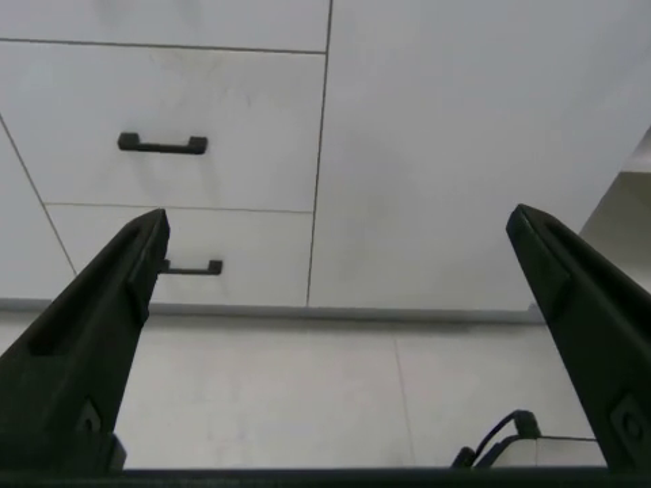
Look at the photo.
Which is farther away in this picture, the drawers at pixel 162,144 or pixel 484,292?
=> pixel 484,292
Which is farther away in this picture, pixel 303,324 or pixel 598,79?
=> pixel 303,324
Which is farther away in this picture, pixel 554,373 or pixel 40,209?
=> pixel 554,373
What depth would a depth sensor at the camera report for pixel 349,92?
=> 19.5in
